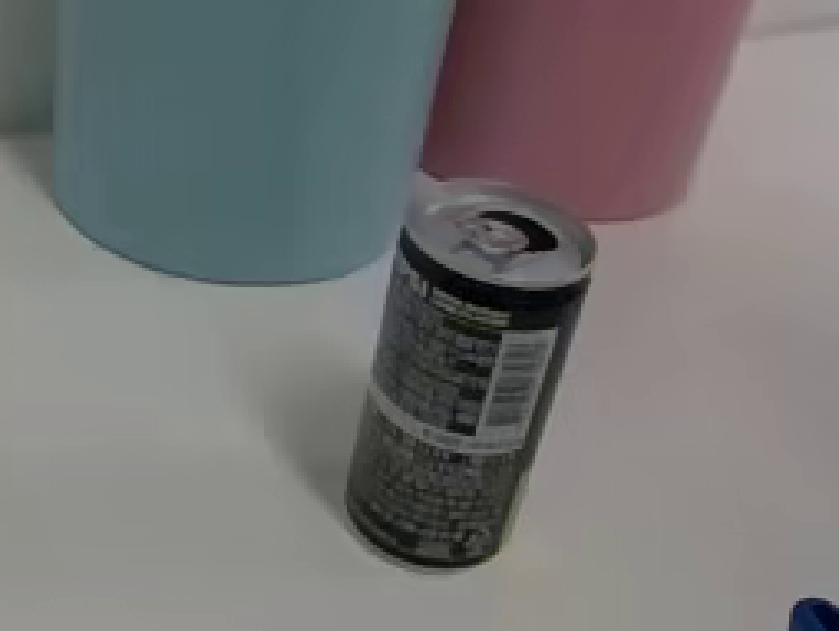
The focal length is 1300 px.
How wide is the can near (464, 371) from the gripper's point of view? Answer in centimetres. approx. 5.0 centimetres
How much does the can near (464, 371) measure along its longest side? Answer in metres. approx. 0.112 metres
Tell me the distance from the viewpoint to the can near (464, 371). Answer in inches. approx. 13.5 inches
